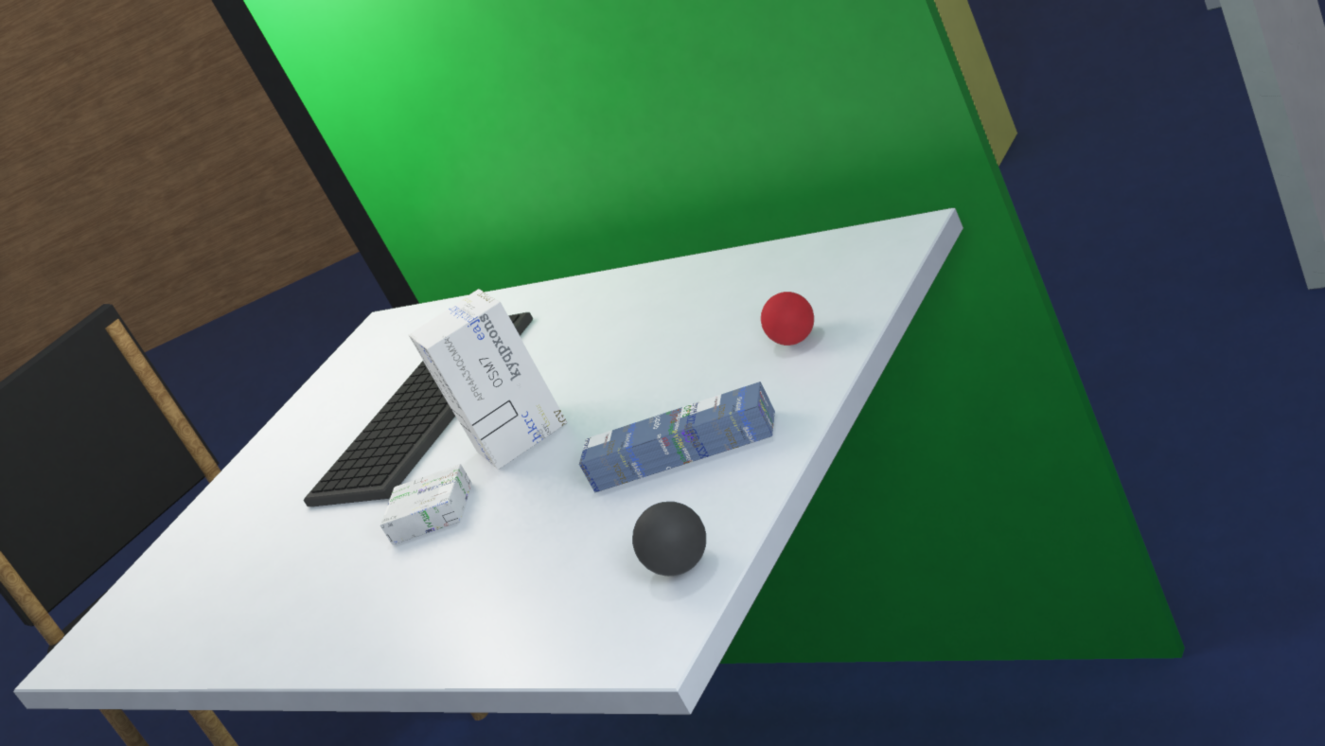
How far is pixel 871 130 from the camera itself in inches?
80.15

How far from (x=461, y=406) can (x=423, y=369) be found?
333 millimetres

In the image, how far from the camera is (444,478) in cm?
184.8

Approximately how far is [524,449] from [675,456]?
0.241m

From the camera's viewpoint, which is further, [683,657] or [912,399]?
[912,399]

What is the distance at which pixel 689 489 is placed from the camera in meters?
1.663

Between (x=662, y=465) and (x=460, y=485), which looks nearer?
(x=662, y=465)

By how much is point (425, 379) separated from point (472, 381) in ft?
1.007

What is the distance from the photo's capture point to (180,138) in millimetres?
5133

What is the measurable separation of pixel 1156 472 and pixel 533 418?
4.036 ft

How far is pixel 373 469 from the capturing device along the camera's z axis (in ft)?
6.474

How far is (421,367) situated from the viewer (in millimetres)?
2163

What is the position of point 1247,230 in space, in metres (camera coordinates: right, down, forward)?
(1.081, -0.263, 3.178)

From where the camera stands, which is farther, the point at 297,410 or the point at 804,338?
the point at 297,410

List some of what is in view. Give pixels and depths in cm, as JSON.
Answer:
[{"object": "ball", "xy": [669, 539], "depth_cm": 150.6}]

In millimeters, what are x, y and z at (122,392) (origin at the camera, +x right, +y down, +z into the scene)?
(-902, 32, 2874)

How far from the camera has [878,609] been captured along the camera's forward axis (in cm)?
253.1

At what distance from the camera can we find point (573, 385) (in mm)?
1970
